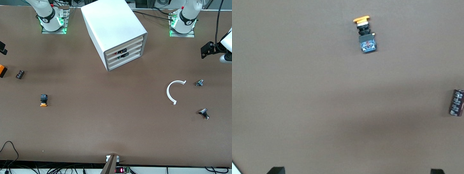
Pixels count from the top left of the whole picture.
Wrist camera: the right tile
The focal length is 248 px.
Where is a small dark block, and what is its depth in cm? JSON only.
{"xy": [458, 102], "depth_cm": 59.2}
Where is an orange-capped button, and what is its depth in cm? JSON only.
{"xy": [366, 36], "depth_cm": 56.6}
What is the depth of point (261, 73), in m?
0.612
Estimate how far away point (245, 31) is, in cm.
59.3
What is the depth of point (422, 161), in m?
0.648
